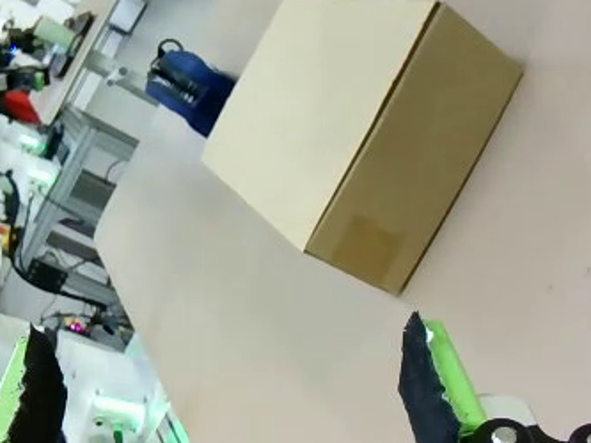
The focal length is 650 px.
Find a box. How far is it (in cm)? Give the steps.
Pixel: (362, 114)
Edges: (291, 242), (423, 1)
Apparent size = √((423 - 291)² + (242 - 1)²) = 275 px
Real size ≈ 18.2 cm
Depth = focal length × real size / apparent size = 650 × 18.2 / 275 = 43.0 cm
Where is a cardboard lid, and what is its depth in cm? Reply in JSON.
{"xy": [302, 107], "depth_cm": 48.8}
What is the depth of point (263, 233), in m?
0.635
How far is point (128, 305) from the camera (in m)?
0.853
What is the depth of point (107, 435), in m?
0.901
